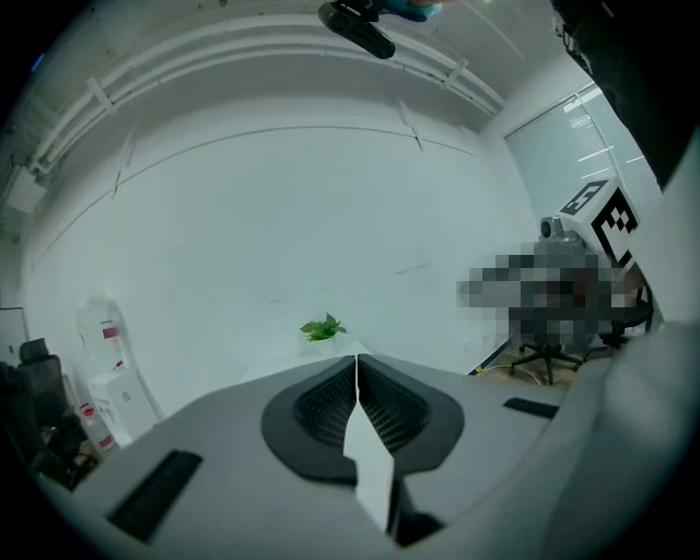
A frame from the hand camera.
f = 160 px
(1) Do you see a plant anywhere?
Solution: Yes.
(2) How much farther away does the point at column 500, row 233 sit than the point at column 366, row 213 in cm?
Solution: 40.1 cm.
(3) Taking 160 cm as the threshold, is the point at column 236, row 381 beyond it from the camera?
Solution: No.
